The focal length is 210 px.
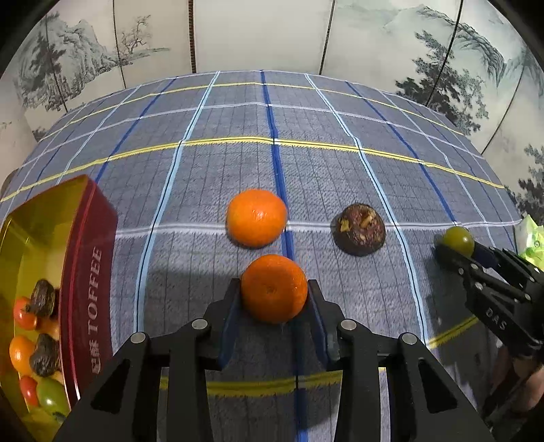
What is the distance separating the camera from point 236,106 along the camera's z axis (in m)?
0.263

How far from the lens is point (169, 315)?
114 mm

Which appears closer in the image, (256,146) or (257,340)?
(257,340)

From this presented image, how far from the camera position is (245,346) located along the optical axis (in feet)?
0.352

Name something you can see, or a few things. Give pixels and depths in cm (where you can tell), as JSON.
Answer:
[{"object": "red toffee tin", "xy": [89, 258]}, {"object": "dark brown fruit", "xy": [359, 230], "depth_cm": 13.6}]

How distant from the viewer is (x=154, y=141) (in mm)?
209

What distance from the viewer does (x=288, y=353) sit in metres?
0.107

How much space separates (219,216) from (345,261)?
0.100m

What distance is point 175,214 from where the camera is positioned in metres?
0.155

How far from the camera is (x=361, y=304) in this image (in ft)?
0.418

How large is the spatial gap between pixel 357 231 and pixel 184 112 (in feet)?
0.921

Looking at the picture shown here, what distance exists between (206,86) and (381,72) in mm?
707

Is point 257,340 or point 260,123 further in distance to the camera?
point 260,123

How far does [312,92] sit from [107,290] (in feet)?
1.344

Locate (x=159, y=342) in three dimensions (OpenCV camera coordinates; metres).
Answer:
(-0.044, 0.045, 0.065)

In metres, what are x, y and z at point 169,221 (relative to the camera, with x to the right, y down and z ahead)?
(-0.081, -0.006, 0.151)

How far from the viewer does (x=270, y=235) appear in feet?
0.424
